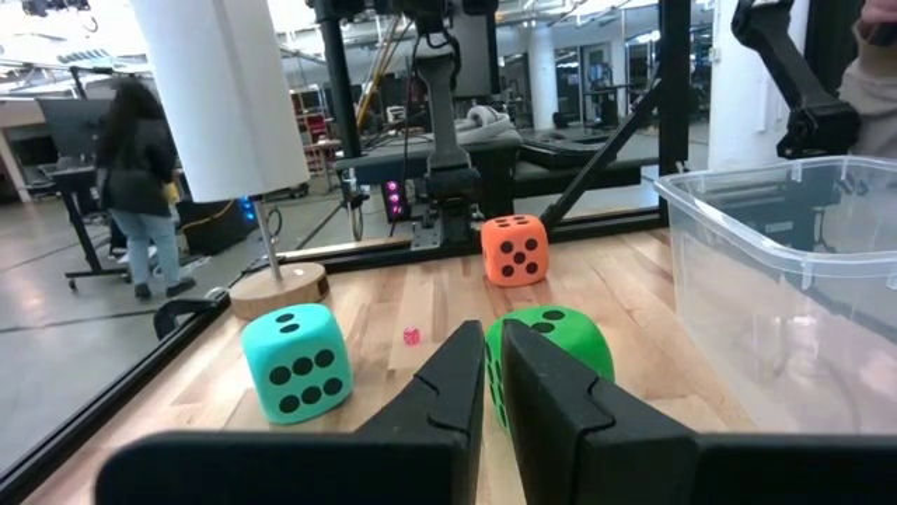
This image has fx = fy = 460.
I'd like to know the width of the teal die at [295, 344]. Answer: 7.8 centimetres
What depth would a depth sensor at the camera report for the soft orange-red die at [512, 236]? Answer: 59.1 centimetres
